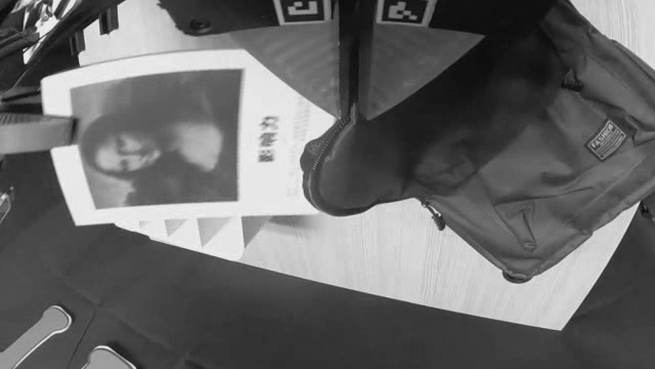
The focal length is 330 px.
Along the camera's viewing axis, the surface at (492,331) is 49 cm out.
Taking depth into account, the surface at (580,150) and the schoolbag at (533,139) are 5 cm apart.
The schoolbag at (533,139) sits 30 cm from the camera.
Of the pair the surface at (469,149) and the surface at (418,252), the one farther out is the surface at (418,252).
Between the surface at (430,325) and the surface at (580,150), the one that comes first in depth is the surface at (580,150).
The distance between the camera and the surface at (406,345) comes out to 48 cm.
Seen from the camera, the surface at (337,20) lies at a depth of 8 cm.
